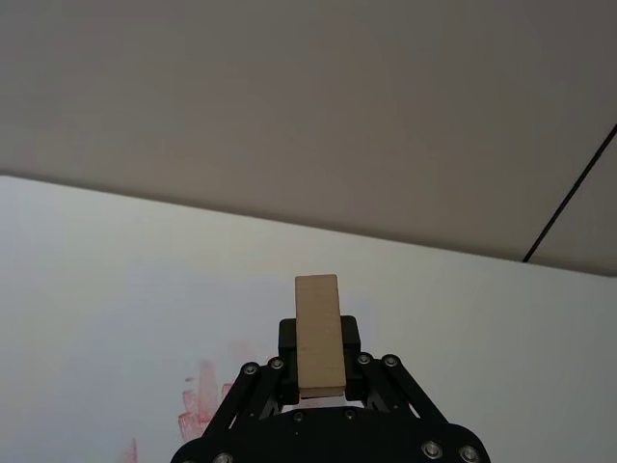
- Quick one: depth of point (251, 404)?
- 12.4 centimeters from the camera.
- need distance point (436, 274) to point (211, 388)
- They're about 19.1 centimeters apart.
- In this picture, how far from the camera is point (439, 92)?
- The camera is 26.2 centimeters from point (439, 92).
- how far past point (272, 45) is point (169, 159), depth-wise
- Point (169, 159) is 8.6 centimeters farther back.
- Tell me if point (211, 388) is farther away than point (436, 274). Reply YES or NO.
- NO
